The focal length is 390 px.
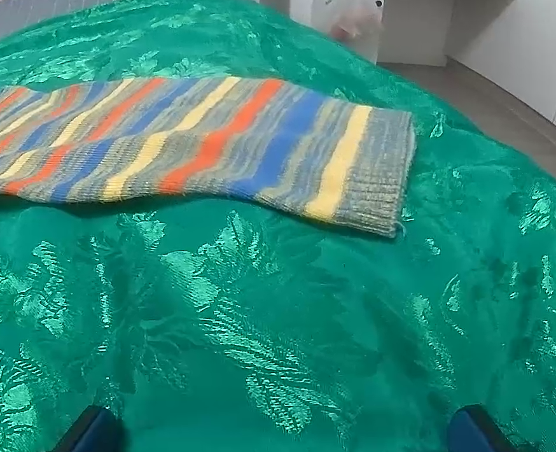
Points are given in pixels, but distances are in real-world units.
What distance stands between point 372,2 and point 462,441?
1643 millimetres

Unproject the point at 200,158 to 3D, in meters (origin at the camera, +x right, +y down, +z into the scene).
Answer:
(-0.035, -0.032, 0.178)

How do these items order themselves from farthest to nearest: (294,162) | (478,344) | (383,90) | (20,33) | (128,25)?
(20,33) → (128,25) → (383,90) → (294,162) → (478,344)

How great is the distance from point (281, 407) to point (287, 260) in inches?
2.11

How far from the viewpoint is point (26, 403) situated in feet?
0.31

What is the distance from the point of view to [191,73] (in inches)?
10.52

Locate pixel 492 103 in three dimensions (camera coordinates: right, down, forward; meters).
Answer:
(1.125, -0.704, 1.807)

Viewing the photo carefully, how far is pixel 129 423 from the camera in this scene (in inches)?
3.73

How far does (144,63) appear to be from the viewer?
29.4 centimetres

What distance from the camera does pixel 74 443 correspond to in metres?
0.07

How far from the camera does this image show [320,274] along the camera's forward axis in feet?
0.44

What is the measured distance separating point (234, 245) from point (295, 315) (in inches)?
1.43

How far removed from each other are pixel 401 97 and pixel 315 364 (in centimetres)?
20.6

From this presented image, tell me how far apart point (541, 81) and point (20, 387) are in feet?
6.90

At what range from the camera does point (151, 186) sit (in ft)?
0.53

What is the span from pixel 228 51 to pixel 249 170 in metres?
0.18

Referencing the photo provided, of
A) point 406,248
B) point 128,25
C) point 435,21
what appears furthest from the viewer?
point 435,21

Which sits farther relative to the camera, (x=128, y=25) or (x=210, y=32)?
(x=128, y=25)

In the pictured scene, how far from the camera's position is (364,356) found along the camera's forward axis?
112 millimetres

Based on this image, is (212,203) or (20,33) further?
(20,33)

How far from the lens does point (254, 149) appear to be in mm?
182

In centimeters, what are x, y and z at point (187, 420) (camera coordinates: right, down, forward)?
(-2.5, 5.3, 9.6)

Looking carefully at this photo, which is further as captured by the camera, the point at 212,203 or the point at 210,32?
the point at 210,32
